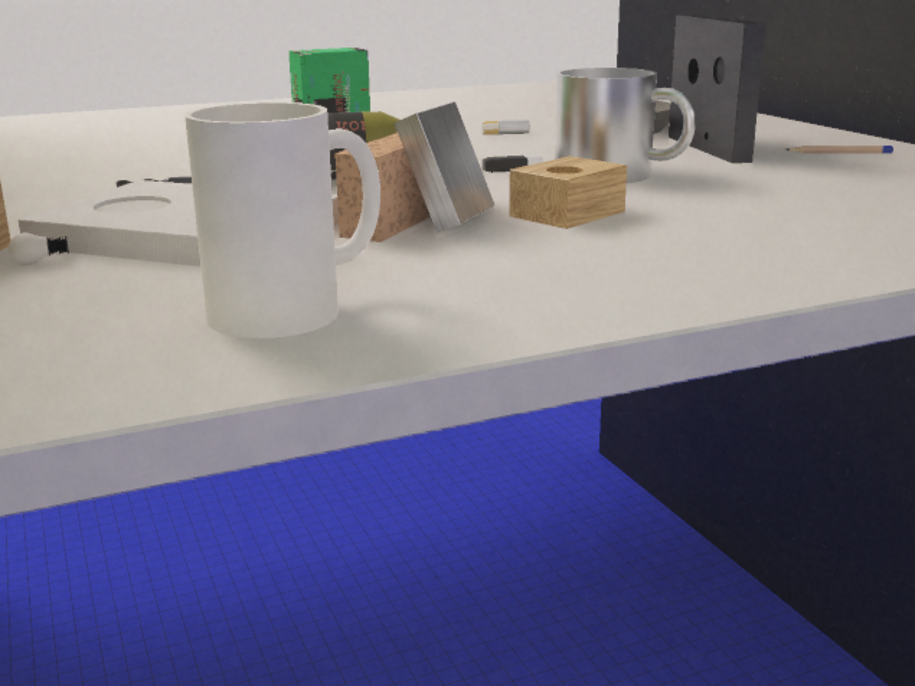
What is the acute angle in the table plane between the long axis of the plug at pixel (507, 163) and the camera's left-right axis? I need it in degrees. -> Approximately 12°
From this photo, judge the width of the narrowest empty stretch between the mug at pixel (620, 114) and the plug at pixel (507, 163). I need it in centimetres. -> Approximately 1.3 cm
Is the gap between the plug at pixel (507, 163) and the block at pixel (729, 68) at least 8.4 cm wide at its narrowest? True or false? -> True
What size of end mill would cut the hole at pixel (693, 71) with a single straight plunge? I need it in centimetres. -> Approximately 2.4 cm
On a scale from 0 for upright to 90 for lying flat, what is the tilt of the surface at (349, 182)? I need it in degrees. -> Approximately 0°
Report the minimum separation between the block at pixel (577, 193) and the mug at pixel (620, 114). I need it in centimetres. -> Approximately 6.6 cm
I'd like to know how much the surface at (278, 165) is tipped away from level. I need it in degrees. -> Approximately 90°
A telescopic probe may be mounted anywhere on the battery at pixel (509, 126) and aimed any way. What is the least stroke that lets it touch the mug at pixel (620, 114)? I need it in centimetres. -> Approximately 17.4 cm
